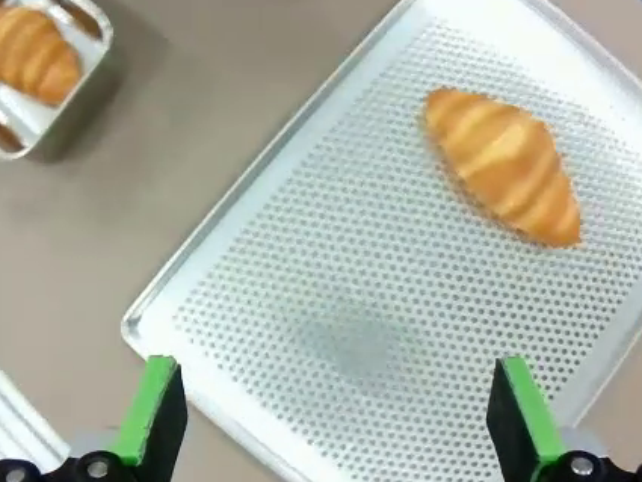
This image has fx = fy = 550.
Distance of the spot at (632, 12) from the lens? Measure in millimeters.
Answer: 394 millimeters
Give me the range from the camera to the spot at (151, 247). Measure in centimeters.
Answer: 39.7 centimeters
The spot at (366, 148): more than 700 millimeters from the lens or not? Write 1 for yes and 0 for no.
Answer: 0
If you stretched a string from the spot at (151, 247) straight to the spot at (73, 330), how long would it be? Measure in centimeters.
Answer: 9.4 centimeters
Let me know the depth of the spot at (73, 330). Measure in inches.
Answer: 15.5 inches
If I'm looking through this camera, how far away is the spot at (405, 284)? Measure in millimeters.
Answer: 384 millimeters
